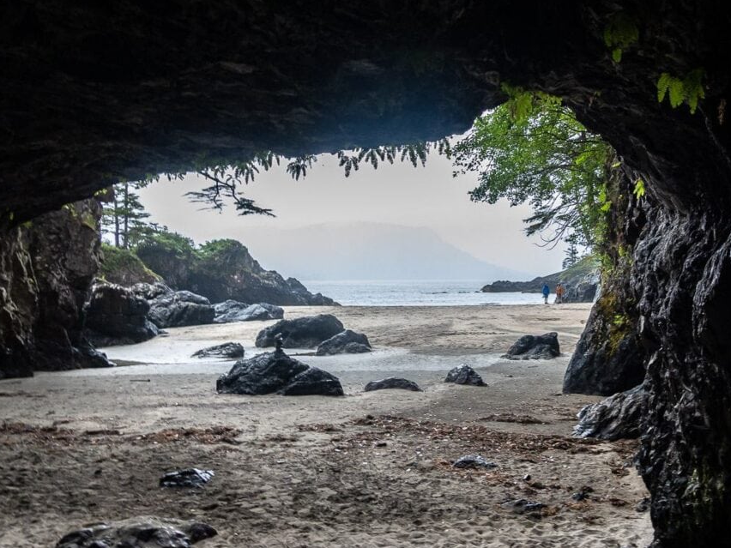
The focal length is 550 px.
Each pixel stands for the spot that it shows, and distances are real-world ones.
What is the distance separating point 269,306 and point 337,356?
49.3 ft

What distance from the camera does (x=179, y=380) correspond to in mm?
12901

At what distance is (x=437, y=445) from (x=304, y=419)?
93.4 inches

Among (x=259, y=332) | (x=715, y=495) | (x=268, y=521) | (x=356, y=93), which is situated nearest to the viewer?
(x=715, y=495)

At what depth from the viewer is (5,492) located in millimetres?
5117

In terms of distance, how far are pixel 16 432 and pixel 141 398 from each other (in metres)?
2.95

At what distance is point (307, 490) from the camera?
5279mm

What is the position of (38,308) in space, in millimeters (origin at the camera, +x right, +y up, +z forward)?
(-8783, -921, 14838)

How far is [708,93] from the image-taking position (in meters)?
3.57

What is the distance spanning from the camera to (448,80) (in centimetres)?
521

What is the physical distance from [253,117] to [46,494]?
4213 mm

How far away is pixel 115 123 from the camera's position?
20.2ft

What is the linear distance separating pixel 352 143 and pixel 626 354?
6.16 metres

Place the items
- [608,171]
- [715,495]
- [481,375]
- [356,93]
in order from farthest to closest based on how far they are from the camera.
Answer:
[481,375]
[608,171]
[356,93]
[715,495]

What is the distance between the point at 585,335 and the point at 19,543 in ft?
29.7

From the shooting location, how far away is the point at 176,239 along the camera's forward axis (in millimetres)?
51913

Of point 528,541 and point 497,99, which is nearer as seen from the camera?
point 528,541

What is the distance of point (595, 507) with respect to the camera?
469 centimetres

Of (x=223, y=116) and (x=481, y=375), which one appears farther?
(x=481, y=375)

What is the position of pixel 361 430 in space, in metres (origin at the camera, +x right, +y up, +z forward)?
(-0.05, -2.17, 7.56)

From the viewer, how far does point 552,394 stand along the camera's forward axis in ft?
34.0

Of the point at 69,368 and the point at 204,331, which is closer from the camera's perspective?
the point at 69,368

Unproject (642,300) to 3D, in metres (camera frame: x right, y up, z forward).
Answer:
(2.65, -0.25, 5.18)
